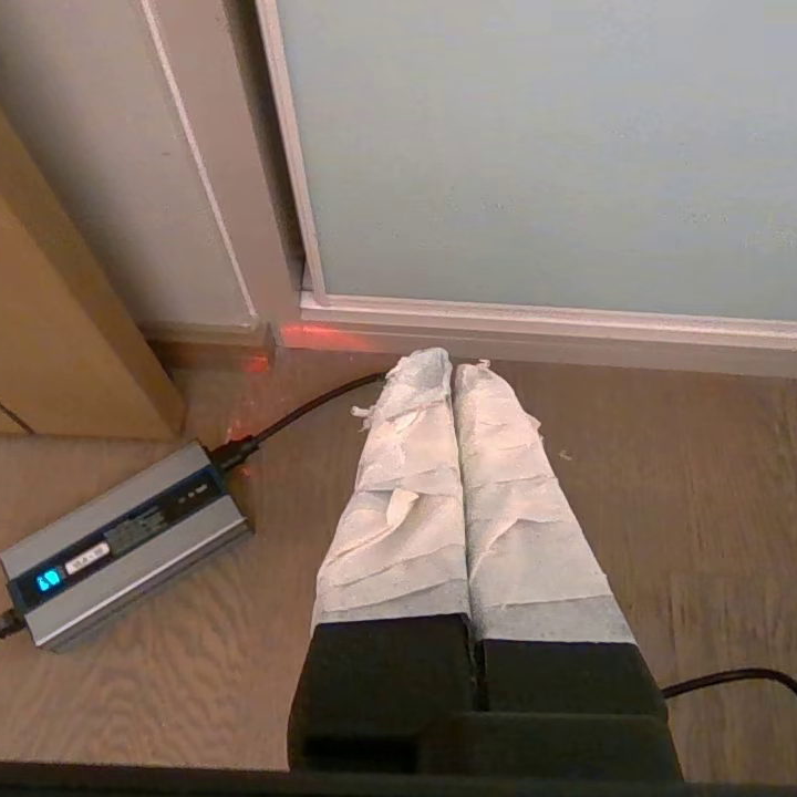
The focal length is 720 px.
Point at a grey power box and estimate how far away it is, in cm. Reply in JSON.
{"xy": [95, 560], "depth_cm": 65.8}
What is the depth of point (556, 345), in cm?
76.8
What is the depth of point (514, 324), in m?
0.748
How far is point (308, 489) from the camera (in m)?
0.738
